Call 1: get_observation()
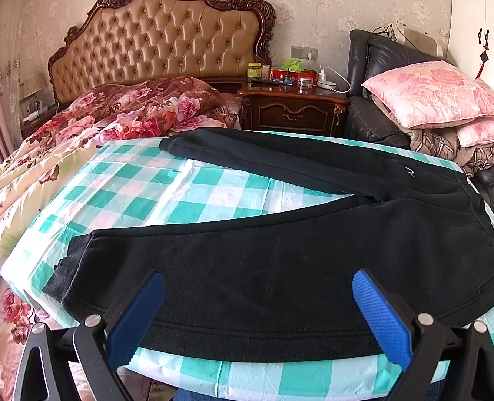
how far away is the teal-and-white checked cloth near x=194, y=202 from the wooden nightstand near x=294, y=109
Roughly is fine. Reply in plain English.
About 0.86 m apart.
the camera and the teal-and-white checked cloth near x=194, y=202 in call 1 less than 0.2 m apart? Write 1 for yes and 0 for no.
0
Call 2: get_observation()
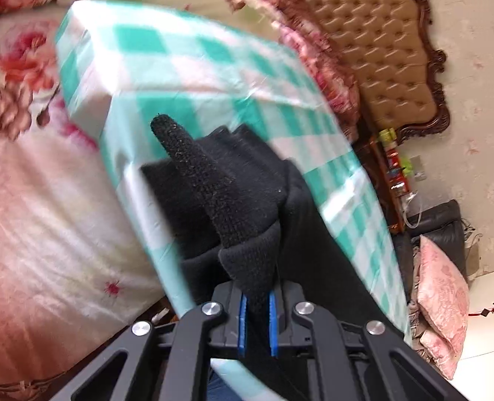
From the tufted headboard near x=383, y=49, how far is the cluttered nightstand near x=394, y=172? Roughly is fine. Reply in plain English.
Looks like 0.78 m.
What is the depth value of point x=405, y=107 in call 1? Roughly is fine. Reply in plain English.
Close to 0.63 m.
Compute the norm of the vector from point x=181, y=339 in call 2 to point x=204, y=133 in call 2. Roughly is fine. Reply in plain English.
They're about 0.17 m apart.
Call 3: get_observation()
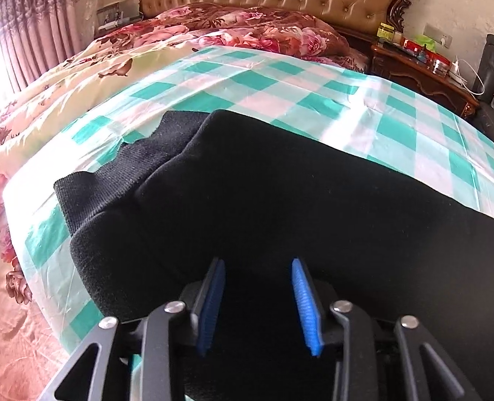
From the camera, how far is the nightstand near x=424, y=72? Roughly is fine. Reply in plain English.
About 0.61 m from the camera.
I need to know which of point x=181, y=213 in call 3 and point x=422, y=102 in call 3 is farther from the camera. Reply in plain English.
Probably point x=422, y=102 in call 3.
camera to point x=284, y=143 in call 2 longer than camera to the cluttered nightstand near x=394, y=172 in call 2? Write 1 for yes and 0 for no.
0
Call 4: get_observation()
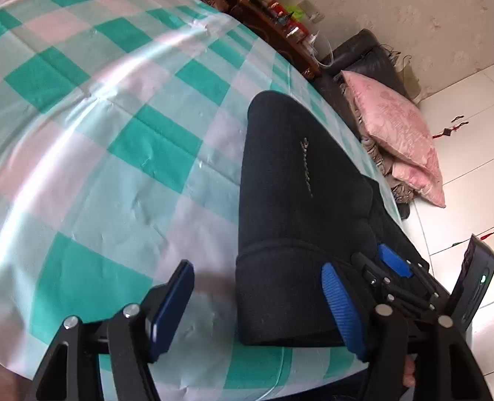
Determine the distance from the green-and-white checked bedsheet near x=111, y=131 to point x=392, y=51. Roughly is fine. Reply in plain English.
1.62 m
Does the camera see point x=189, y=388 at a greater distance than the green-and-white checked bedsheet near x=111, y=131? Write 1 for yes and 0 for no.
0
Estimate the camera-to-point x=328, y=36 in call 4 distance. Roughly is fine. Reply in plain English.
Its depth is about 1.10 m.
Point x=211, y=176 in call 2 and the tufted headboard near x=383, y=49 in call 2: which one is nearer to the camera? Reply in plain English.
It looks like point x=211, y=176 in call 2 is nearer.
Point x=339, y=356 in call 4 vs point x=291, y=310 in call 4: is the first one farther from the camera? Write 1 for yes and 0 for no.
1
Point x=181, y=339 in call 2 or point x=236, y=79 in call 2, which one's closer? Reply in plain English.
Point x=181, y=339 in call 2 sits closer.
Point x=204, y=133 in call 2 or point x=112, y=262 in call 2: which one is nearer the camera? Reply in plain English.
It looks like point x=204, y=133 in call 2 is nearer.
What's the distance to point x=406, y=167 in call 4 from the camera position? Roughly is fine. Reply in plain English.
That's 0.88 m.
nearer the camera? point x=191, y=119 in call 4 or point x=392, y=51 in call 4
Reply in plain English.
Point x=191, y=119 in call 4 is the nearer one.
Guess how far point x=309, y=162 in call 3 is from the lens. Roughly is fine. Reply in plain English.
It's roughly 0.15 m from the lens.
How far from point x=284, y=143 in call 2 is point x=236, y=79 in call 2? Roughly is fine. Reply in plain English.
Around 0.11 m, point to point.
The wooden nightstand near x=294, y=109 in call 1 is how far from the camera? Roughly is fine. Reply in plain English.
Somewhere near 1.07 m.
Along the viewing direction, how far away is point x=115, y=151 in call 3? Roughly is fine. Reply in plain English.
It's 0.20 m away.
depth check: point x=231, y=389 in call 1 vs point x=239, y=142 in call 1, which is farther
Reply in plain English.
That would be point x=239, y=142 in call 1.
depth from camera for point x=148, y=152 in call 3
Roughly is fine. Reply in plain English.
Point x=148, y=152 in call 3 sits about 0.16 m away.
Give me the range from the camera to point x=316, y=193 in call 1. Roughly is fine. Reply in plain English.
0.41 m.
